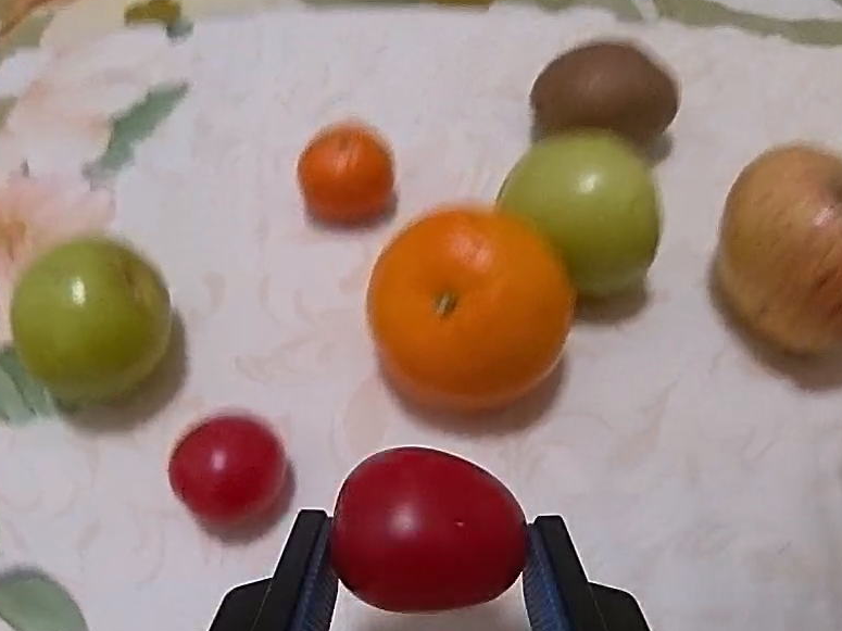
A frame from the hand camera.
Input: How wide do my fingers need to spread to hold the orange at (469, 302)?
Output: About 56 millimeters, judging by the image.
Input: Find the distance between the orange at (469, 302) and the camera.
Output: About 172 millimeters from the camera.
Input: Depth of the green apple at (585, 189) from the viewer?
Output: That's 190 millimeters.
